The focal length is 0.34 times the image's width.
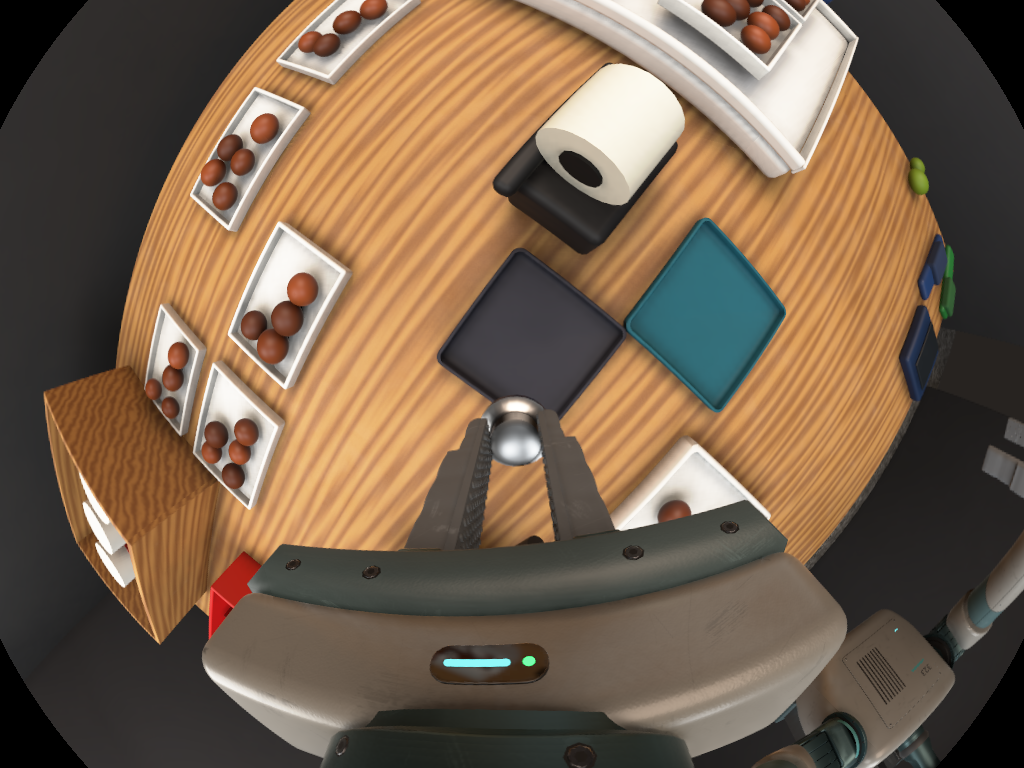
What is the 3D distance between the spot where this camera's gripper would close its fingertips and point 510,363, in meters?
0.15

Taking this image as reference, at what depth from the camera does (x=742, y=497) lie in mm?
383

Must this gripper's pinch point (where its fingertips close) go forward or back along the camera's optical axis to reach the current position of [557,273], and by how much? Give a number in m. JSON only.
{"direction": "forward", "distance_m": 0.108}

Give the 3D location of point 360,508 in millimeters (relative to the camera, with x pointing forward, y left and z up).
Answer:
(401, 198, -163)

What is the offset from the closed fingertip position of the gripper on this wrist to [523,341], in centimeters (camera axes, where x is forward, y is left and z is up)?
(13.9, -1.0, 7.2)

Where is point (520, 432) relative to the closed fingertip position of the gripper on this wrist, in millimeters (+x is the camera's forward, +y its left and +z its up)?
(-7, -3, 1)

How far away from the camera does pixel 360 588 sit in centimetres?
6.1

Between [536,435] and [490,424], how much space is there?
0.03 metres

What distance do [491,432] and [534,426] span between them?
0.03 metres

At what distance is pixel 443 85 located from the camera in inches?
11.02

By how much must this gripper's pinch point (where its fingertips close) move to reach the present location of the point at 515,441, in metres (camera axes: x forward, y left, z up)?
(-0.005, 0.000, -0.004)

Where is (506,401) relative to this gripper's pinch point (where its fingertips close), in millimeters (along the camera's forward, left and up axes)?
(6, 5, 19)

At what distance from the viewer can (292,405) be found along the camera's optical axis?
1.214ft

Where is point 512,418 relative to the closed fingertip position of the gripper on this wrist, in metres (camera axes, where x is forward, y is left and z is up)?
(-0.006, 0.001, 0.009)

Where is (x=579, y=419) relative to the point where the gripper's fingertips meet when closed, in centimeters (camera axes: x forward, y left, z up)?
(16.1, -7.2, -0.9)

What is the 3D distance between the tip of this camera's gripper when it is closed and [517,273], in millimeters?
185

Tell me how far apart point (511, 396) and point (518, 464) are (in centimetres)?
4.2

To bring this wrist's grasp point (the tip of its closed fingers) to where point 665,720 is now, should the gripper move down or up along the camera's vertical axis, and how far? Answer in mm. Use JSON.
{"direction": "down", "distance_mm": 18}

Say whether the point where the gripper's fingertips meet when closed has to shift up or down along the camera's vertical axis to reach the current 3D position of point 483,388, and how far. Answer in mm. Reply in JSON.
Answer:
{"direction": "up", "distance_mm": 25}

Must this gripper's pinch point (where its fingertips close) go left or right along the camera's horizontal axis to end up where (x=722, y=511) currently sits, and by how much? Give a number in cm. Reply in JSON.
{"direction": "right", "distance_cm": 5.0}
